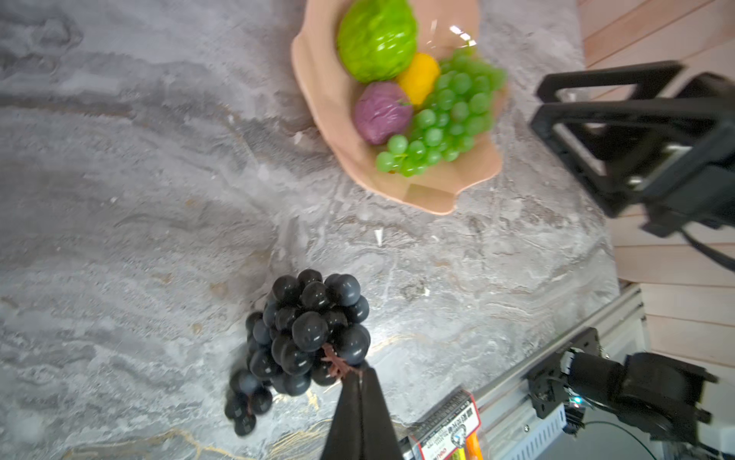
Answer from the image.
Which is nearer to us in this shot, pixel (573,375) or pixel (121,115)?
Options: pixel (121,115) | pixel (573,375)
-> pixel (121,115)
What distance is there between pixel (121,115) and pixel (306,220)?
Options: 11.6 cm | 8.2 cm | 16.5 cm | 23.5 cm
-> 16.5 cm
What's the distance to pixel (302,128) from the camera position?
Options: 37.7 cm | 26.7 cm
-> 26.7 cm
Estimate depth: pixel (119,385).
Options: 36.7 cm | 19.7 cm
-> 19.7 cm
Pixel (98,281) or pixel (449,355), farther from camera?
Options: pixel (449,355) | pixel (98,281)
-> pixel (449,355)
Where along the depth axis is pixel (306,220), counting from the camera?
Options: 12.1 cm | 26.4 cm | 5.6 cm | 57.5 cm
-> 26.4 cm
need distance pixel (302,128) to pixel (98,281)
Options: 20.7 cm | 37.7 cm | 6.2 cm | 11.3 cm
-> 20.7 cm
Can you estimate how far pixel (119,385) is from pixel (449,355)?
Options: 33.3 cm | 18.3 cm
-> 33.3 cm
